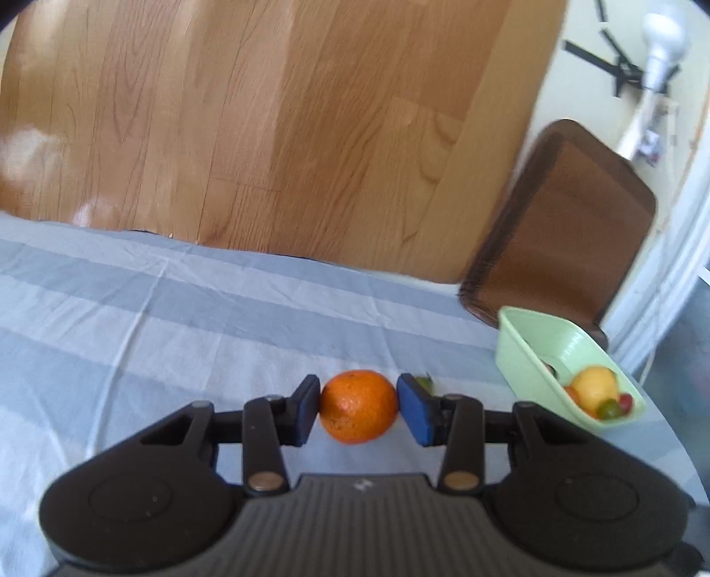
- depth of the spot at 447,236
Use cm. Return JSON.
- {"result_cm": 42.7}
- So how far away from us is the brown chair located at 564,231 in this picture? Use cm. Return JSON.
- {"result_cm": 42.4}
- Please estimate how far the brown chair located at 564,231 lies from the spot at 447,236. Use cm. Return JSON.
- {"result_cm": 19.1}
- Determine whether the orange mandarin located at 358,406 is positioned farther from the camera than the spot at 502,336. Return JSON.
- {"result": false}
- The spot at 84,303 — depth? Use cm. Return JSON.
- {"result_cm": 20.2}
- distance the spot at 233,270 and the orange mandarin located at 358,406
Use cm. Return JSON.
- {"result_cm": 25.2}
